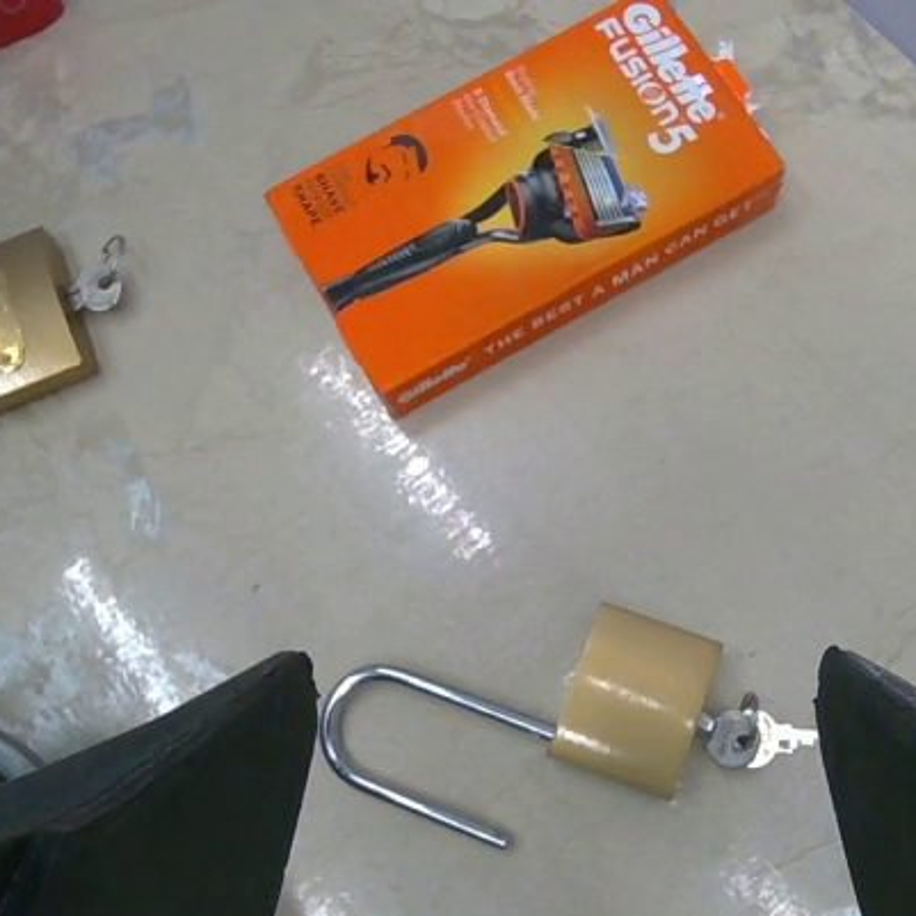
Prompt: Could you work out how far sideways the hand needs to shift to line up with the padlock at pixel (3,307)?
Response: 222 mm to the left

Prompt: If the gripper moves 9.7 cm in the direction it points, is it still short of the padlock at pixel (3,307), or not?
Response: yes

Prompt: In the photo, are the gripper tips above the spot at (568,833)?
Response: yes

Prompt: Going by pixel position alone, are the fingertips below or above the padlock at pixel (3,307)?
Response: below

